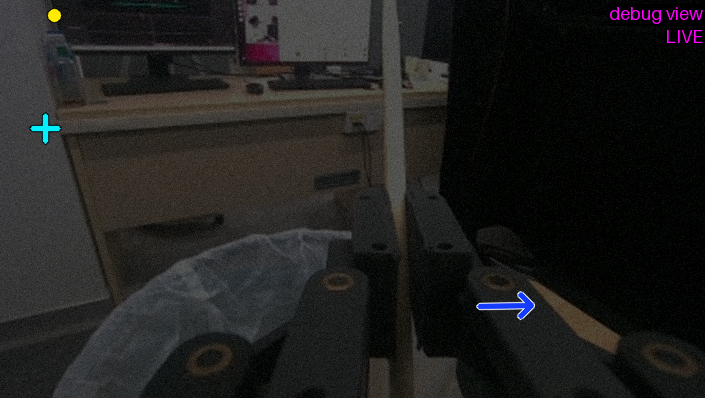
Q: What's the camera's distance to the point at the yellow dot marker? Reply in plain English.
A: The camera is 134.3 cm from the point at the yellow dot marker.
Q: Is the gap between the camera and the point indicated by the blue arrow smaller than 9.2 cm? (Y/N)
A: Y
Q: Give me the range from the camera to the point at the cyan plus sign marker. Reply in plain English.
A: The depth is 112.6 cm.
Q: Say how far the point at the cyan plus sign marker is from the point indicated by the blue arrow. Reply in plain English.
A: Straight line: 141.8 cm.
